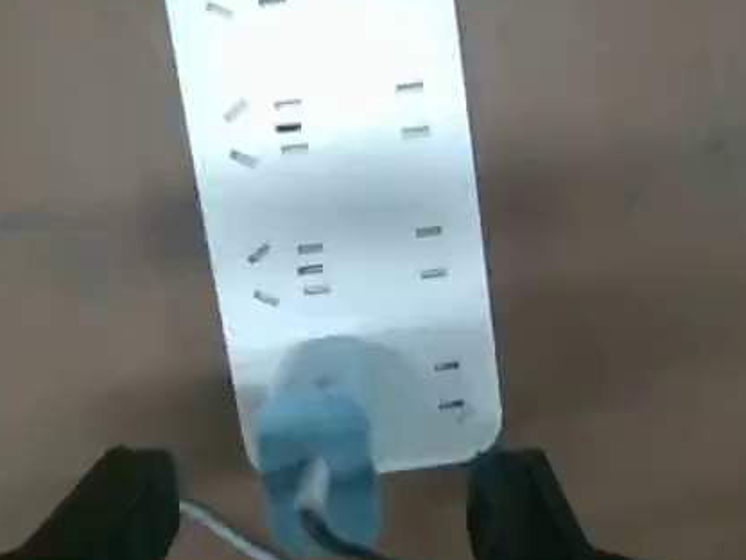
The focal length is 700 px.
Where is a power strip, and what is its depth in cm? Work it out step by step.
Location: (330, 178)
Endpoints: (198, 187), (473, 144)
Apparent span = sqrt((473 - 198)^2 + (187 - 144)^2) = 278 px
Physical span: about 8.1 cm
Distance = focal length * physical span / apparent span = 700 * 8.1 / 278 = 20.4 cm
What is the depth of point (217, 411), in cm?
23.7
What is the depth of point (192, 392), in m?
0.236
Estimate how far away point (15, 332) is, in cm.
23.1
